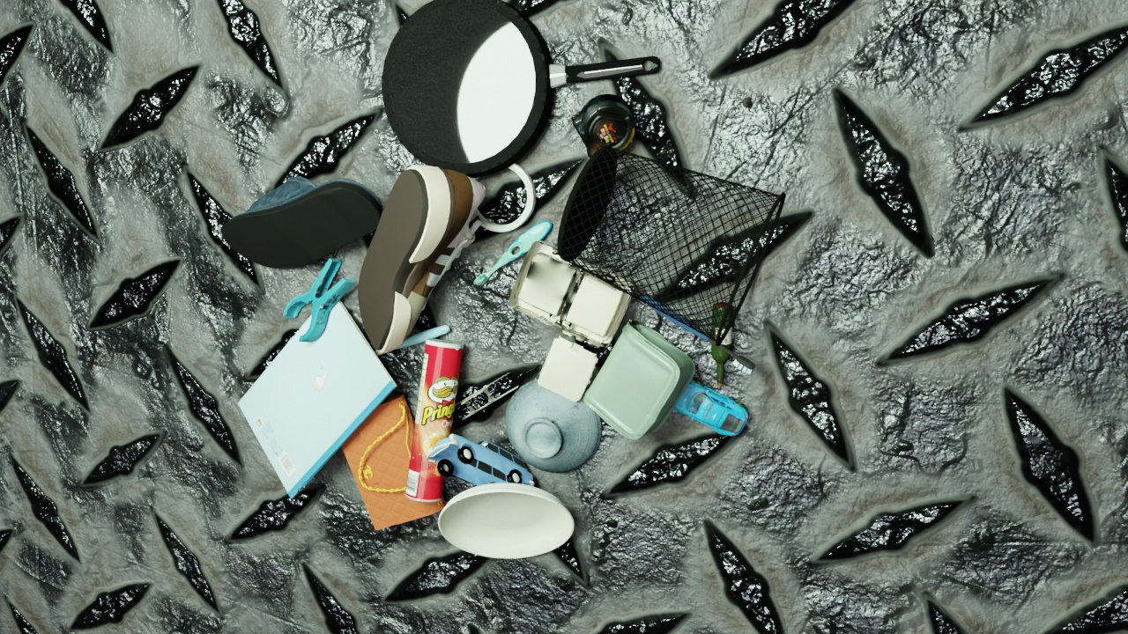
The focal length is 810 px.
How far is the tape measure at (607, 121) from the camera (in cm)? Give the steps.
Edge pixels: (573, 123), (635, 123)
Physical size across the line of sight ≈ 7.5 cm
Size in pixels = 635 - 573 = 62 px
Distance = focal length * physical size / size in pixels = 810 * 7.5 / 62 = 98.0 cm
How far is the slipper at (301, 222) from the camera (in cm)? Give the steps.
Edge pixels: (241, 254), (364, 187)
Physical size across the line of sight ≈ 19.1 cm
Size in pixels = sqrt((364 - 241)^2 + (254 - 187)^2) = 140 px
Distance = focal length * physical size / size in pixels = 810 * 19.1 / 140 = 110.5 cm
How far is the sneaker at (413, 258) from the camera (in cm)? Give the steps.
Edge pixels: (448, 170), (379, 354)
Physical size across the line of sight ≈ 25.7 cm
Size in pixels = sqrt((448 - 379)^2 + (354 - 170)^2) = 197 px
Distance = focal length * physical size / size in pixels = 810 * 25.7 / 197 = 105.7 cm
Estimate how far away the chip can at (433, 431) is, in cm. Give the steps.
Edge pixels: (444, 342), (424, 502)
Physical size across the line of sight ≈ 22.0 cm
Size in pixels = sqrt((444 - 424)^2 + (502 - 342)^2) = 161 px
Distance = focal length * physical size / size in pixels = 810 * 22.0 / 161 = 110.7 cm
